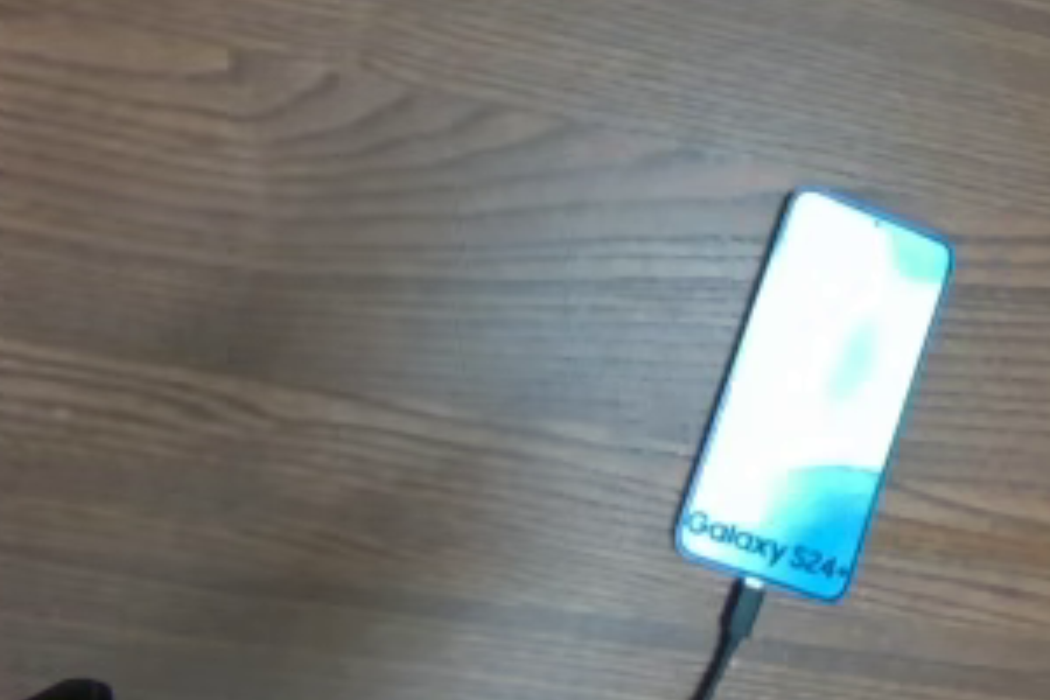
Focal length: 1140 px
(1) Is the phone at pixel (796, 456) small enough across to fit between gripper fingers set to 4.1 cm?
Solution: No.
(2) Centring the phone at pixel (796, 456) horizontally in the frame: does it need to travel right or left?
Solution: Left.
